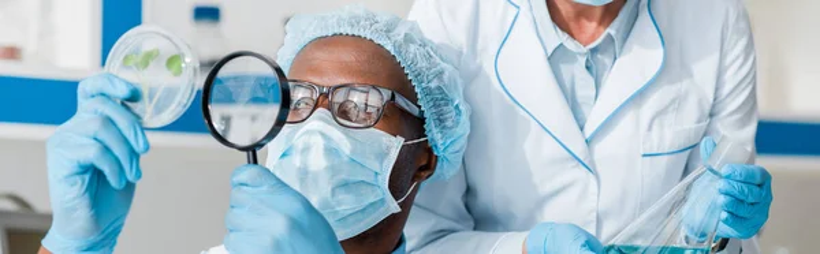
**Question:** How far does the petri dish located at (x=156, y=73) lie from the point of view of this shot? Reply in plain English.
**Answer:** The camera is 1.29 m from the petri dish located at (x=156, y=73).

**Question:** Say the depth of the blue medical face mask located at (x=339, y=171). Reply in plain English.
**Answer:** Roughly 1.36 m from the viewpoint.

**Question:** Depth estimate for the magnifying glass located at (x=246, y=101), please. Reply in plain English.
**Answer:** That's 1.24 m.

